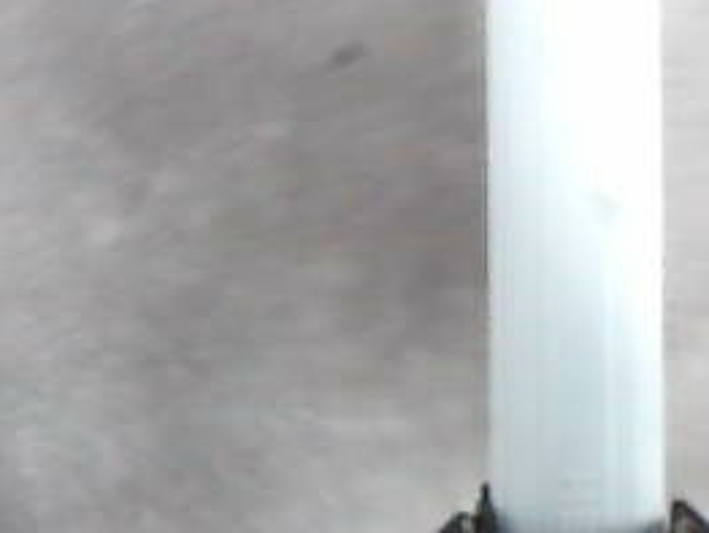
Prompt: How far would I have to move to get from the spot at (x=564, y=277) to the slim grey-handled sponge brush at (x=569, y=188) in a straight line? I need it in metres. Leave out the unit.
Response: 0.009

Prompt: Report the depth value at the slim grey-handled sponge brush at (x=569, y=188). I need it in metres. Leave out the unit.
Response: 0.116

Prompt: Can you tell me whether the spot at (x=239, y=163) or the spot at (x=564, y=277) is closer to the camera?
Response: spot at (x=564, y=277)

Prompt: Which sits closer to the camera, the spot at (x=223, y=225) or the spot at (x=639, y=185), in this frame?
Response: spot at (x=639, y=185)

Prompt: If I'm looking through this camera, how far away is the spot at (x=320, y=231)? I need it in metres. Leave out the unit.
Response: 0.235

Prompt: In this picture, how far from the camera is the spot at (x=274, y=342)? I need it in metres. Leave out the unit.
Response: 0.230

